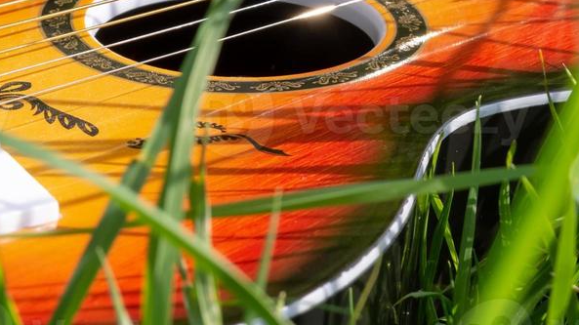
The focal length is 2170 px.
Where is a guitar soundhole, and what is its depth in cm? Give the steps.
Location: (243, 40)
Opposite edges: (94, 34), (377, 40)
Span in pixels = sqrt((377 - 94)^2 + (40 - 34)^2) = 283 px
Real span: about 6.5 cm
Depth = focal length * real span / span in pixels = 2170 * 6.5 / 283 = 49.8 cm
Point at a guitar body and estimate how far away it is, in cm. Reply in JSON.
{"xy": [20, 85], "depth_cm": 44.3}
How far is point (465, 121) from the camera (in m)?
0.435
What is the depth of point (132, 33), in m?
0.491
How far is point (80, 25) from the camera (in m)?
0.473
